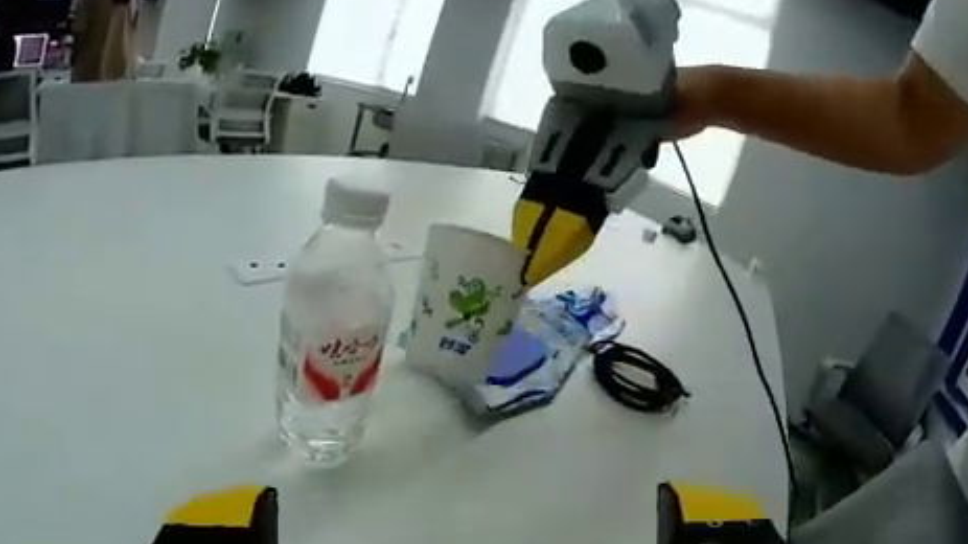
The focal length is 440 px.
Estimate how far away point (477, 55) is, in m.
2.830
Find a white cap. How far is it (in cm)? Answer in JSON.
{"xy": [356, 206], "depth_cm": 19.7}
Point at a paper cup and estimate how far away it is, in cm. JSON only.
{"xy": [467, 300], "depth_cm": 23.9}
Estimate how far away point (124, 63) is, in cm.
162.4
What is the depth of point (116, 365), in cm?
25.6
